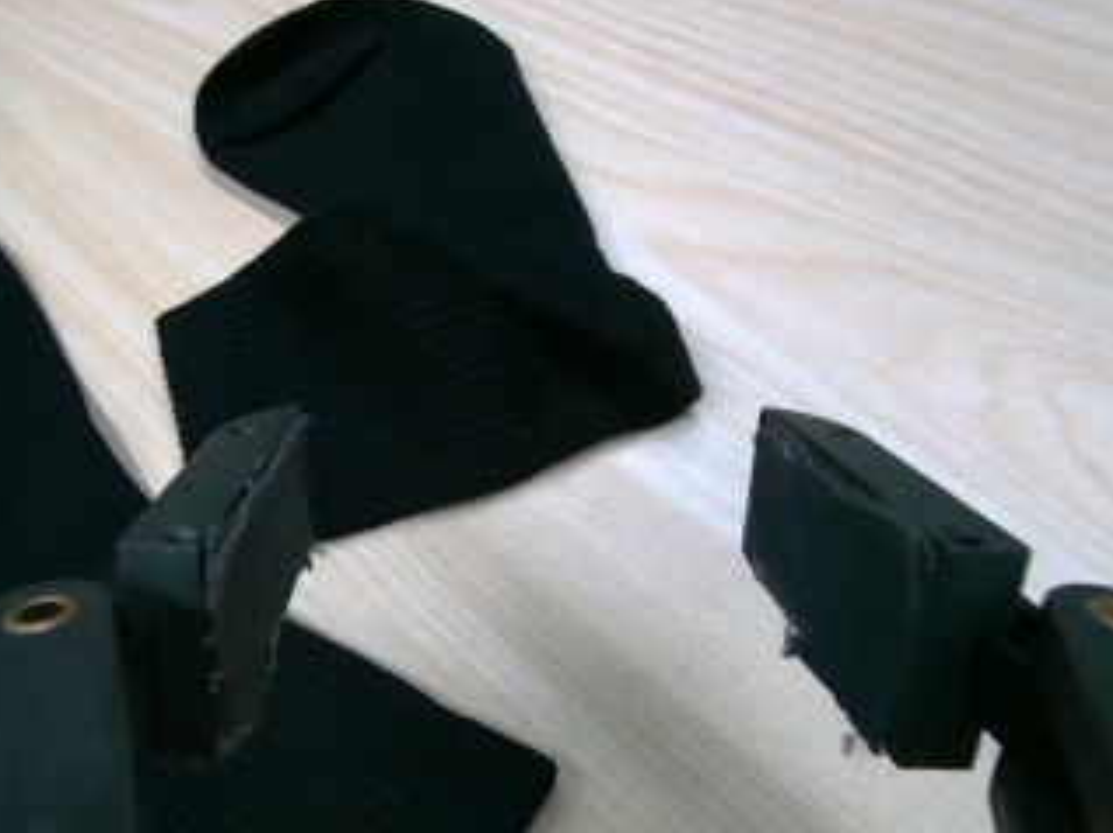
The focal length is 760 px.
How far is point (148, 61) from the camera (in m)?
0.26
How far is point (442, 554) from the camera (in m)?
0.16
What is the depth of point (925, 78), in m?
0.20
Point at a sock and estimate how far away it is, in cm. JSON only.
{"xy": [365, 113], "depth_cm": 22.5}
